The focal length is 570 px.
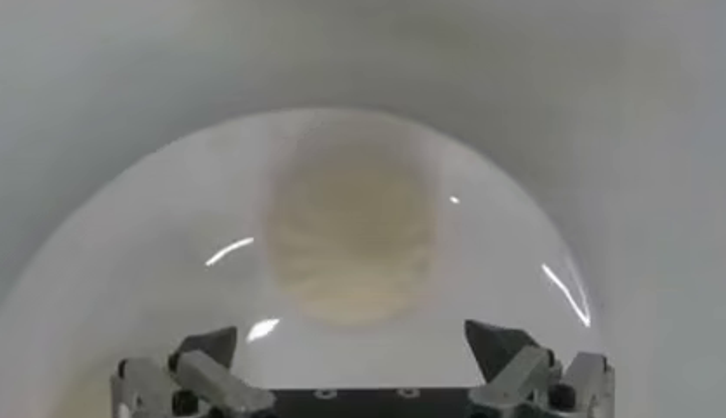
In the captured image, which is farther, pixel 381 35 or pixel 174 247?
pixel 381 35

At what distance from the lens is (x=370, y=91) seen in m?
0.296

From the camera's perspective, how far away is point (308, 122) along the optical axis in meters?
0.280

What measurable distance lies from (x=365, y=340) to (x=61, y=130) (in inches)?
7.04

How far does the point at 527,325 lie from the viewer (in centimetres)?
31.9

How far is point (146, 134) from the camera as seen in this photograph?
0.862 ft

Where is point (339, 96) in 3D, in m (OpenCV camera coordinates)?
(-0.012, -0.057, 0.291)

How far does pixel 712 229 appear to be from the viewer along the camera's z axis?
0.371m

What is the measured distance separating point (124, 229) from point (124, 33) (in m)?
0.091

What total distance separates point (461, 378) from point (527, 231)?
3.44 inches

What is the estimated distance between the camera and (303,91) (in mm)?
285

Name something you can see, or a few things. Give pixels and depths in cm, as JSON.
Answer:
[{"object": "baozi", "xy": [353, 241], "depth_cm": 29.1}]

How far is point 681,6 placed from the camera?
0.357 meters

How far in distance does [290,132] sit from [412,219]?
0.077m

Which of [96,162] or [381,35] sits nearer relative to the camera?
[96,162]

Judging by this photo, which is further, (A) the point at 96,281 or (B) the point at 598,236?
(B) the point at 598,236

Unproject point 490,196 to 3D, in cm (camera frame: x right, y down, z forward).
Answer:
(6.6, -0.6, 30.1)

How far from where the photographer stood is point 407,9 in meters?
0.301
